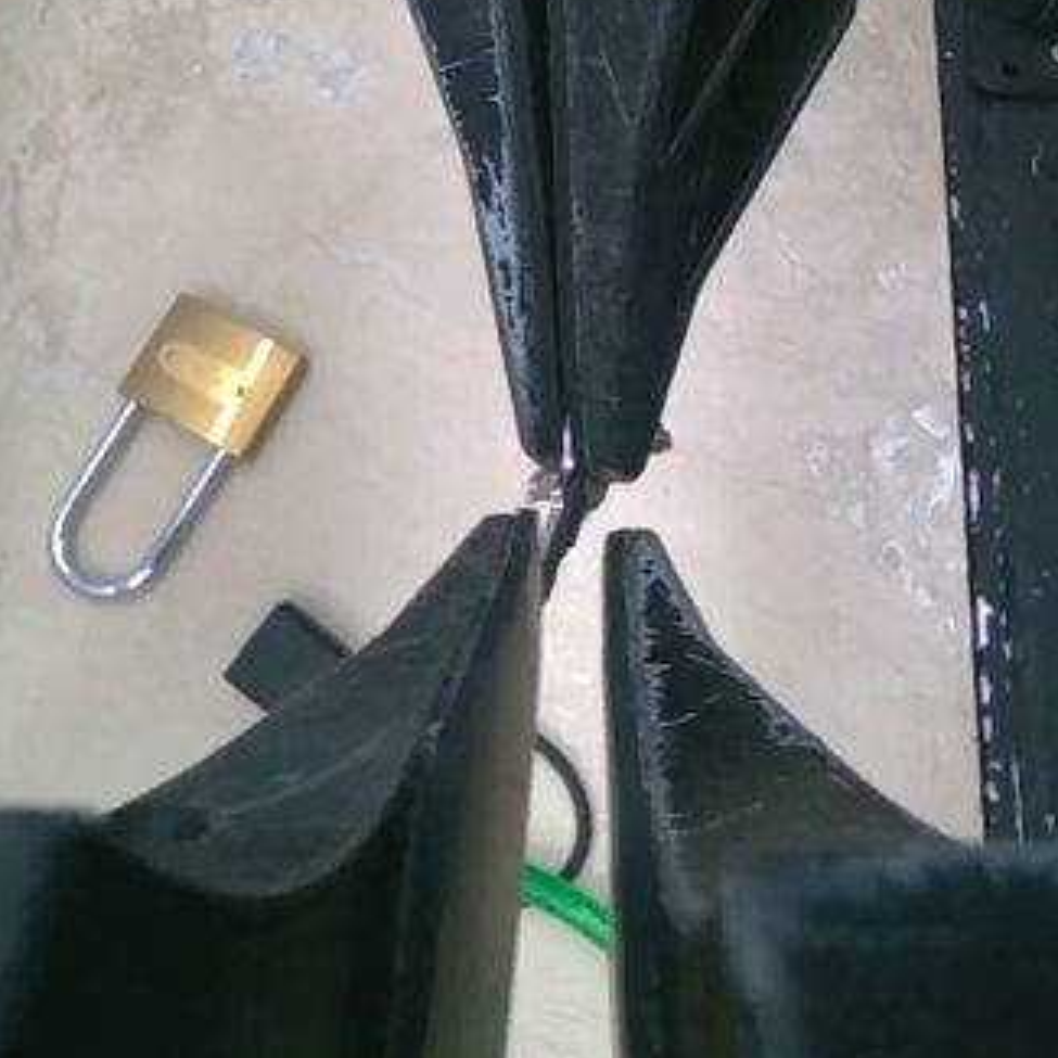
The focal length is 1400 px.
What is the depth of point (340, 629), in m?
0.507
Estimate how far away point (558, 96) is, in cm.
15.4
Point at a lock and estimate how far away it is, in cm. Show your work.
Pixel: (213, 372)
Endpoints: (76, 592), (244, 324)
Span in pixels = √((244 - 76)² + (592 - 324)²) = 316 px
Real span ≈ 11.6 cm
Distance from the camera = focal length · real span / span in pixels = 1400 · 11.6 / 316 = 51.4 cm
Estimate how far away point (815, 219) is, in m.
0.551
